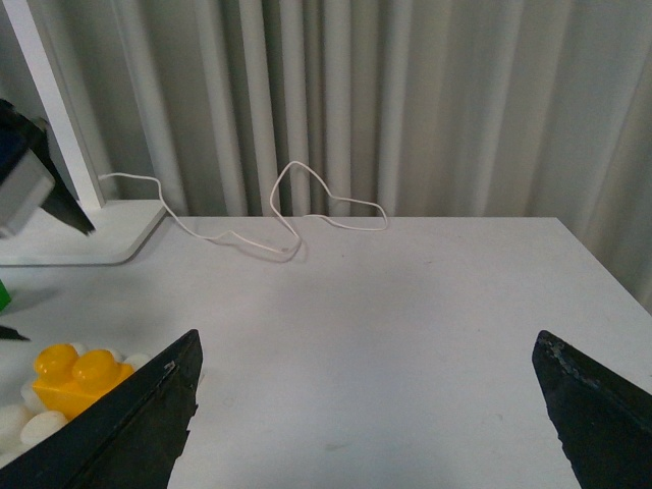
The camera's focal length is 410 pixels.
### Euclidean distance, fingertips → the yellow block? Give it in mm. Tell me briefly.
269 millimetres in a straight line.

